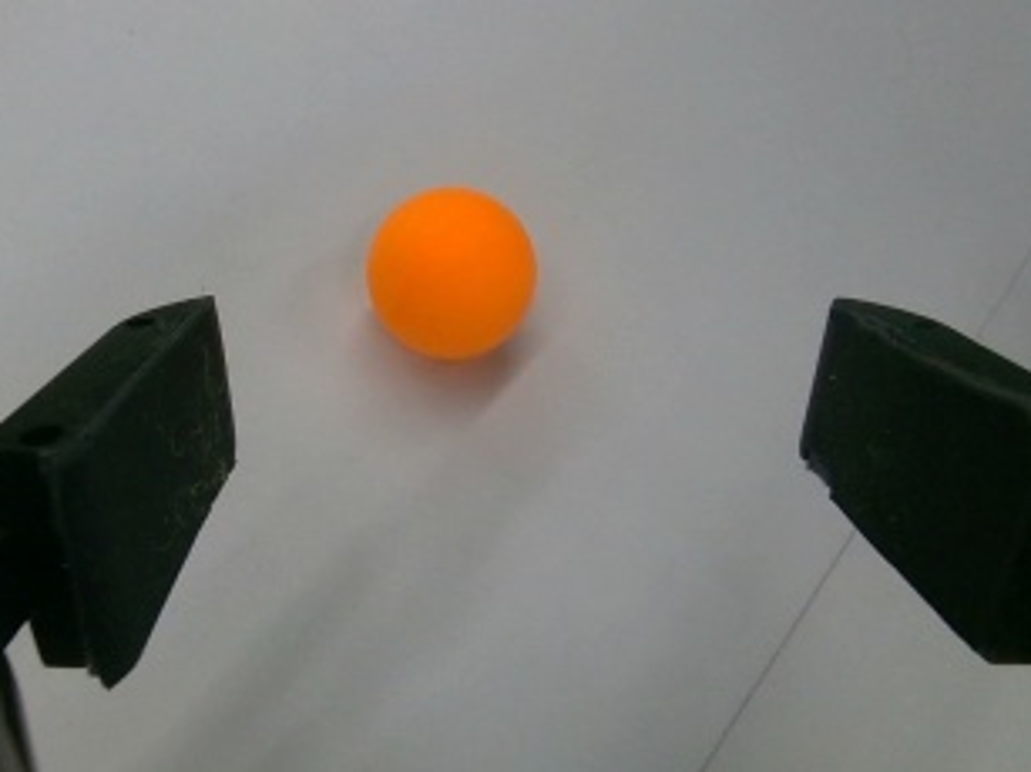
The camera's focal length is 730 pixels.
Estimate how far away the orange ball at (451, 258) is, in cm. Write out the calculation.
Real span ~ 3.8 cm
Endpoints: (451, 189), (451, 357)
Apparent span = 357 - 189 = 168 px
Distance from the camera = focal length * real span / apparent span = 730 * 3.8 / 168 = 16.5 cm
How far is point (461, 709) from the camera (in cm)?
14.9
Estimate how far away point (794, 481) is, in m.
0.184
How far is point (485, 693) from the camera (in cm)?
15.1
